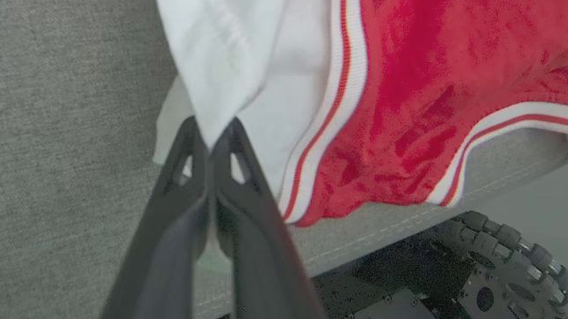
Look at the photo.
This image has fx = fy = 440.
Along the viewing direction, how far away is point 507,28, in meters? Roughly is fine. -> 0.20 m
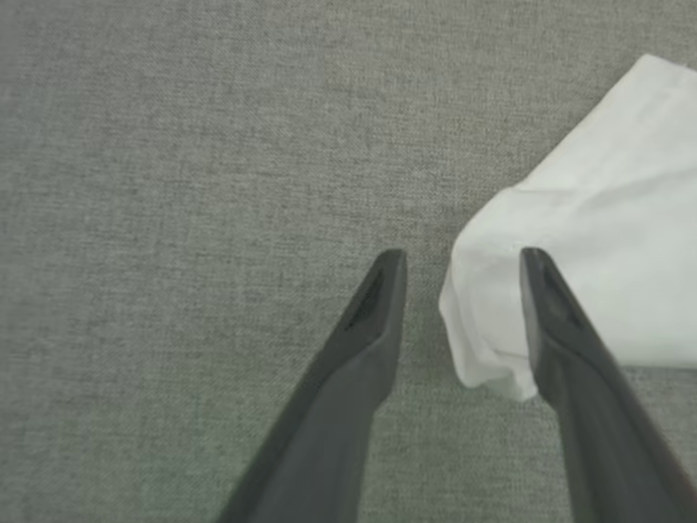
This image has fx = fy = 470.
Along the viewing direction, how far away is the white sleeve at 647,256, in meters? Roughly is fine. -> 0.12 m
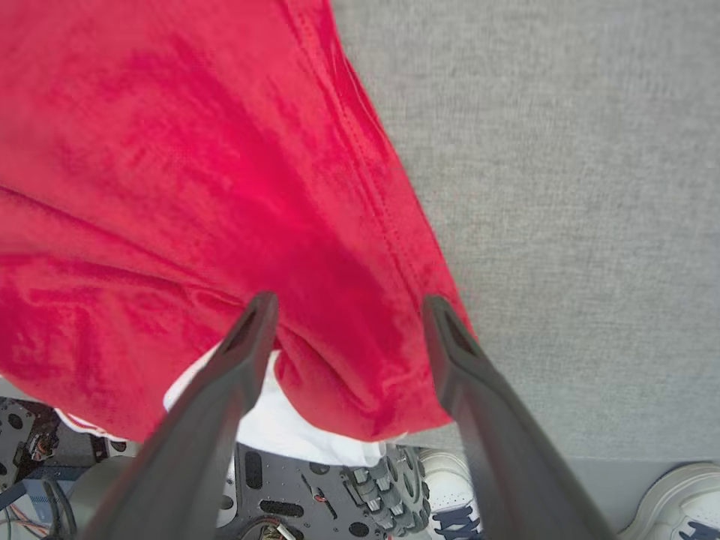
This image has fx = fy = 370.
Along the viewing direction, how far away is the red hem at 390,218, in meters? Roughly is fine. -> 0.14 m
